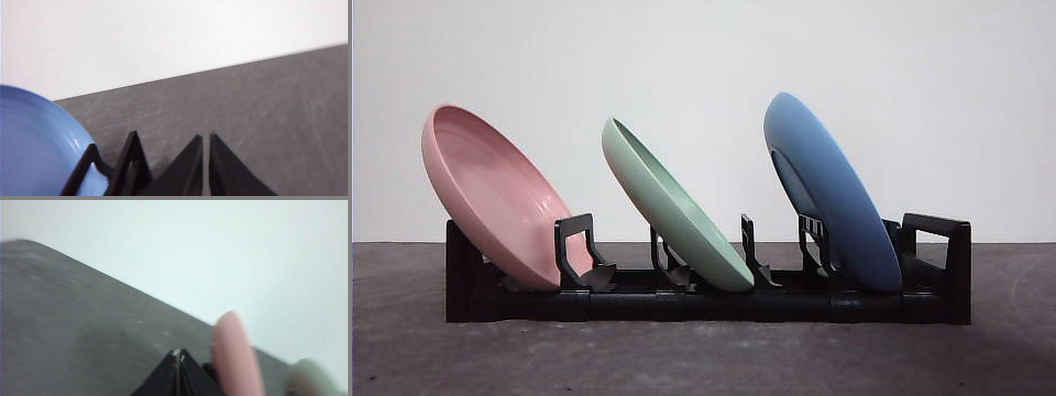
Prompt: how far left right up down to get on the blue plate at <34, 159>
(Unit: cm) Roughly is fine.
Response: left 19 and down 13

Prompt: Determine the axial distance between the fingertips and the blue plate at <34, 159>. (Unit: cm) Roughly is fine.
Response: 16

